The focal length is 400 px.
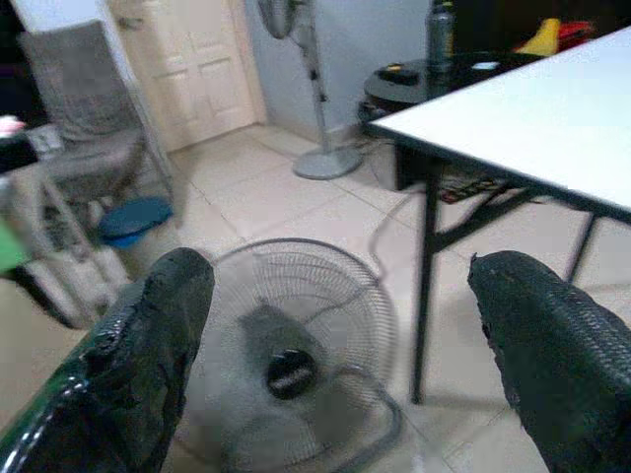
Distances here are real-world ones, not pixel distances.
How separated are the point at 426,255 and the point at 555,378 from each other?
1.916 feet

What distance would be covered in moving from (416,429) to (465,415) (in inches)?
4.37

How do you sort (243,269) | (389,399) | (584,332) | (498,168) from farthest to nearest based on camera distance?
(389,399) → (243,269) → (498,168) → (584,332)

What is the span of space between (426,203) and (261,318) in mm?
346

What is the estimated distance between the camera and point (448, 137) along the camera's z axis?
50.1cm

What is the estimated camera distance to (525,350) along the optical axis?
8.1 cm

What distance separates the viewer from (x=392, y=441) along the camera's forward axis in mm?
832

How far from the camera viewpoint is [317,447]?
31.87 inches

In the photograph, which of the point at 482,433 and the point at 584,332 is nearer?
the point at 584,332

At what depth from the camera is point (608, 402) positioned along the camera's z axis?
6.7 centimetres

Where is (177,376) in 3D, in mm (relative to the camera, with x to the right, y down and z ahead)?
(-25, 26, 73)

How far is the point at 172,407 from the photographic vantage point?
7.0 centimetres

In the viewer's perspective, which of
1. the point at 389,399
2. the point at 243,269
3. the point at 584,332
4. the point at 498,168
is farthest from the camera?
the point at 389,399

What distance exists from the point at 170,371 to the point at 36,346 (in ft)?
1.21

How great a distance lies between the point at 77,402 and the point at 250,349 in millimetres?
659

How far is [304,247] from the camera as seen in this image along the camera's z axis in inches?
26.42

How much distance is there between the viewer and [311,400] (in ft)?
2.23

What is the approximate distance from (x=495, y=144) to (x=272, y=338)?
45.1 cm

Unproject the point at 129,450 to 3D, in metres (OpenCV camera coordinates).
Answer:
(-0.029, 0.034, 0.063)

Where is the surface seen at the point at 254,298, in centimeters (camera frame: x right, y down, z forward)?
(-10.6, 11.5, 71.5)

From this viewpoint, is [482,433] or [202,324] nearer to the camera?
[202,324]

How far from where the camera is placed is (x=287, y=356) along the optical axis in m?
0.65
